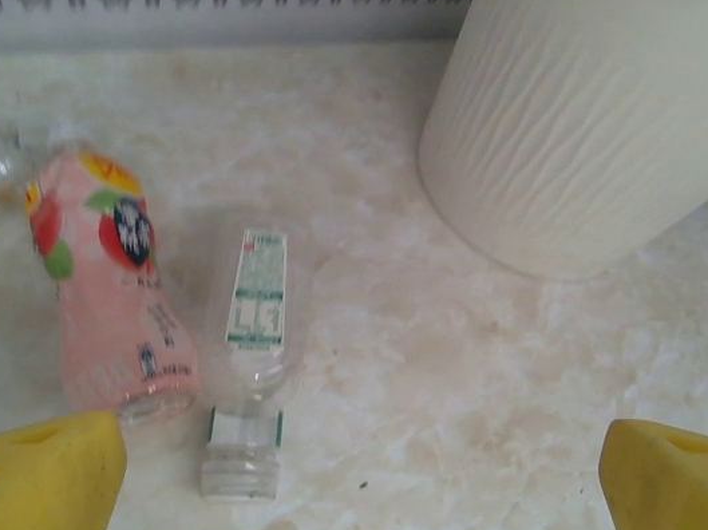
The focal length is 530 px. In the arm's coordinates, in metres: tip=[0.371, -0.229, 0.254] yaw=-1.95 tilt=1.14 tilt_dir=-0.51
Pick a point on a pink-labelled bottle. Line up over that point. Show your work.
Pink-labelled bottle: at (109, 285)
Where the gripper would land: below the image
Error right in the image ≈ -0.092 m
Error up in the image ≈ 0.126 m
Image right, in the arm's axes = (cos(yaw), sin(yaw)) = (cos(-1.95), sin(-1.95)) = (-0.370, -0.929)
Image up, in the arm's axes = (-sin(yaw), cos(yaw)) = (0.929, -0.370)
Move = error right × image right + error up × image up = -0.092 × (-0.370, -0.929) + 0.126 × (0.929, -0.370) = (0.151, 0.039) m
Target = tip + move = (0.371, -0.229) + (0.151, 0.039) = (0.522, -0.190) m
Distance to move = √(0.151² + 0.039²) = 0.156 m
Lined up before moving (within 0.02 m)? 0.156 ≥ 0.02, so no
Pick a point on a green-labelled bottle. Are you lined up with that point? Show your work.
Green-labelled bottle: at (254, 325)
Where the gripper would land: below the image
Error right in the image ≈ -0.013 m
Error up in the image ≈ 0.116 m
Image right, in the arm's axes = (cos(yaw), sin(yaw)) = (cos(-1.95), sin(-1.95)) = (-0.370, -0.929)
Image up, in the arm's axes = (-sin(yaw), cos(yaw)) = (0.929, -0.370)
Move = error right × image right + error up × image up = -0.013 × (-0.370, -0.929) + 0.116 × (0.929, -0.370) = (0.113, -0.031) m
Target = tip + move = (0.371, -0.229) + (0.113, -0.031) = (0.484, -0.260) m
Distance to move = √(0.113² + (-0.031)²) = 0.117 m
Lined up (within 0.02 m)? 0.117 ≥ 0.02, so no
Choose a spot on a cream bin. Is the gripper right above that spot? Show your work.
Cream bin: at (610, 99)
Where the gripper would land: below the image
Error right in the image ≈ 0.158 m
Error up in the image ≈ 0.219 m
Image right, in the arm's axes = (cos(yaw), sin(yaw)) = (cos(-1.95), sin(-1.95)) = (-0.370, -0.929)
Image up, in the arm's axes = (-sin(yaw), cos(yaw)) = (0.929, -0.370)
Move = error right × image right + error up × image up = 0.158 × (-0.370, -0.929) + 0.219 × (0.929, -0.370) = (0.145, -0.228) m
Target = tip + move = (0.371, -0.229) + (0.145, -0.228) = (0.516, -0.457) m
Distance to move = √(0.145² + (-0.228)²) = 0.270 m
Lined up (within 0.02 m)? 0.270 ≥ 0.02, so no
